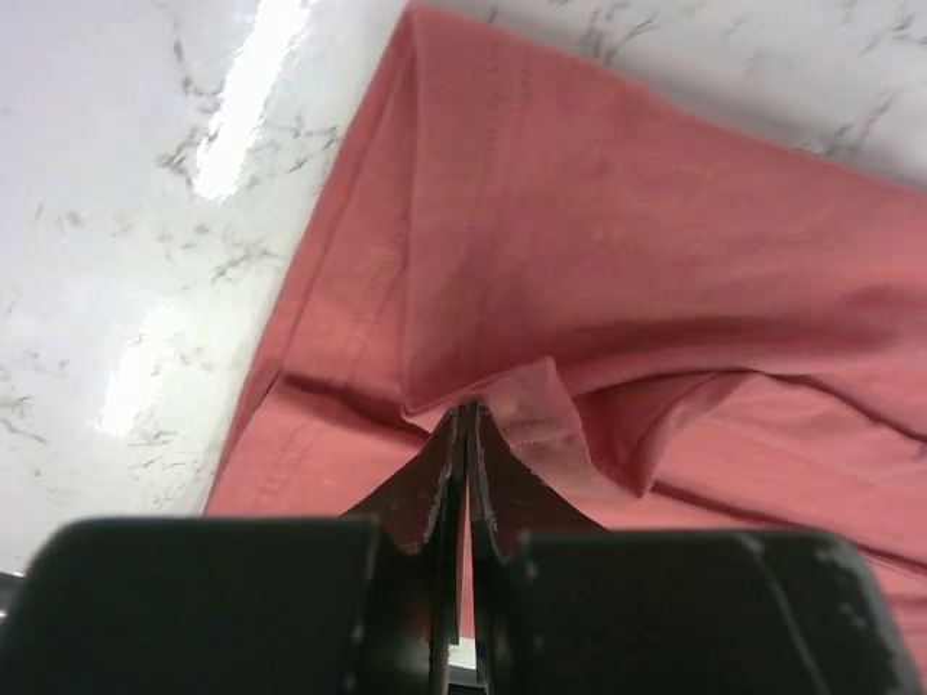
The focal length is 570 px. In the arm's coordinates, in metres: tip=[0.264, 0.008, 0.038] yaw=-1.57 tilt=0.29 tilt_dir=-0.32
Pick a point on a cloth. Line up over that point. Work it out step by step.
Cloth: at (681, 303)
Where the gripper would land: (459, 372)
Offset right in the image ≈ 0.063 m
Offset up in the image ≈ 0.020 m
Image right, in the arm's axes = (cos(yaw), sin(yaw)) = (cos(-1.57), sin(-1.57)) = (0.001, -1.000)
Image up, in the arm's axes = (-sin(yaw), cos(yaw)) = (1.000, 0.001)
Move = offset right × image right + offset up × image up = 0.063 × (0.001, -1.000) + 0.020 × (1.000, 0.001) = (0.020, -0.063) m
New position = tip + move = (0.264, 0.008) + (0.020, -0.063) = (0.284, -0.055) m
Length of the move = √(0.020² + (-0.063)²) = 0.066 m
Lined up already (within 0.02 m)? 0.066 ≥ 0.02, so no
